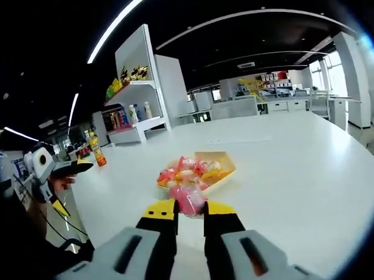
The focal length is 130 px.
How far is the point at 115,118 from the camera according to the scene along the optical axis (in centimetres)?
131.0

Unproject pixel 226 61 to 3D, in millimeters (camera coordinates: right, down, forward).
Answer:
(1549, -3168, 4135)

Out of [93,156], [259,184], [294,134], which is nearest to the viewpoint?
[259,184]

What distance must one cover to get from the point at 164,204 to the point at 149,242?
0.142 ft

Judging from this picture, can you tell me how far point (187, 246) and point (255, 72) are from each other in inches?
292.74

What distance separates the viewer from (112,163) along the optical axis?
2.141 ft

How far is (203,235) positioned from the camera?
160 millimetres

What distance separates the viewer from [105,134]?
5.916 m

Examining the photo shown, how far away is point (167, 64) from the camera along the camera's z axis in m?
2.917

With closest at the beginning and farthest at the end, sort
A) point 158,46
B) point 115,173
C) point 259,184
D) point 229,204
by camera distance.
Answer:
1. point 229,204
2. point 259,184
3. point 115,173
4. point 158,46

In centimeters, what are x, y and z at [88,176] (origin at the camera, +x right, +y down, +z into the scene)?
(-56.2, 20.5, 53.2)

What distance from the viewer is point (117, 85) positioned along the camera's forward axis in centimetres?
105.9

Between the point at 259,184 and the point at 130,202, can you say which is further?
the point at 130,202

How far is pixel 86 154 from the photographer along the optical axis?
1.149m

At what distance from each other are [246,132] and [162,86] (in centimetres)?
261.0

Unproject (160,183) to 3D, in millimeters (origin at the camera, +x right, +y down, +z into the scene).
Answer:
(-64, 106, 286)

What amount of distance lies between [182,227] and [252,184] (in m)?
0.171

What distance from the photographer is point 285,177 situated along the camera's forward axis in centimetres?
21.4

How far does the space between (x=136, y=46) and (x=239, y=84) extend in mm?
6580

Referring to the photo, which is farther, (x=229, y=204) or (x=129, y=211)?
(x=129, y=211)

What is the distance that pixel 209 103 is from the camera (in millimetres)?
2480

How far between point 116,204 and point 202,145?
0.437 meters

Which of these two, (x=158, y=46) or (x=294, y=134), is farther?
(x=158, y=46)
